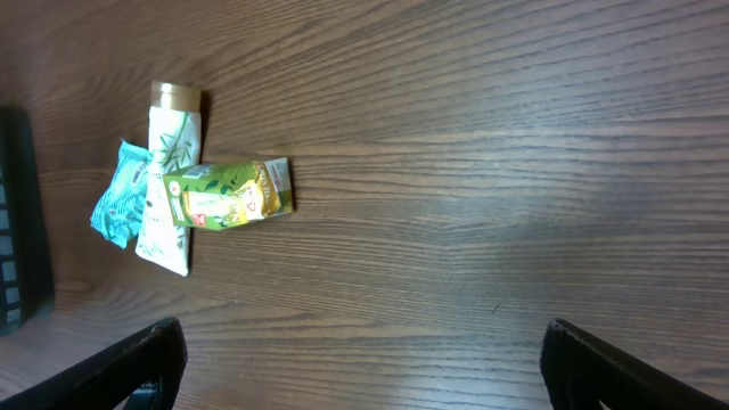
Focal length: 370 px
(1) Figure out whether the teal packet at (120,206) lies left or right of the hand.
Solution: left
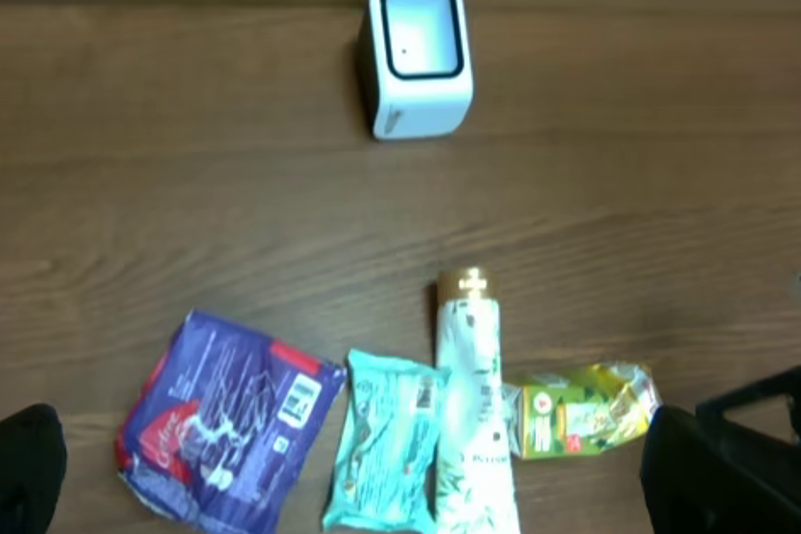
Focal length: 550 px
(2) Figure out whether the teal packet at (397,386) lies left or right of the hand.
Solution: right
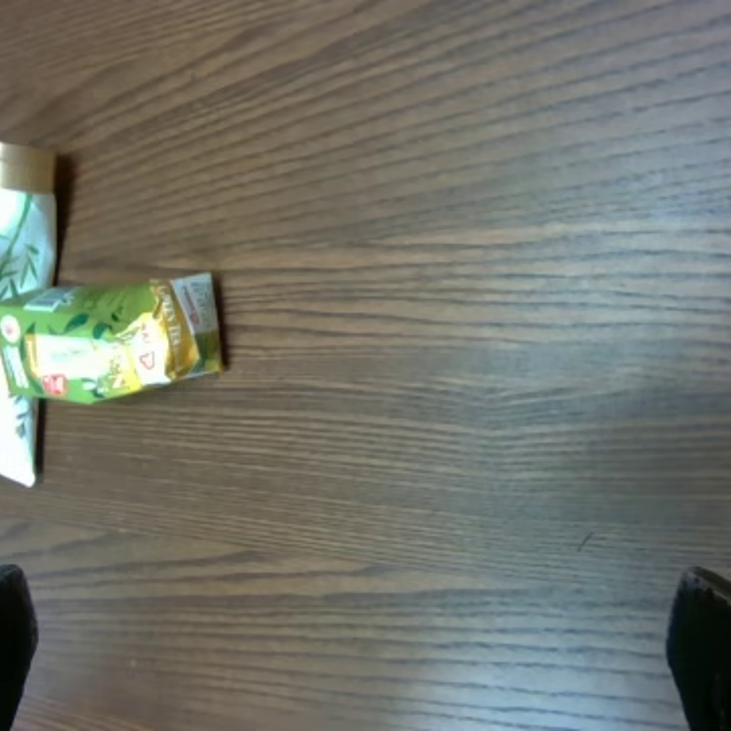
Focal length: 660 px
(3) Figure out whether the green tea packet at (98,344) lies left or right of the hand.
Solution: left
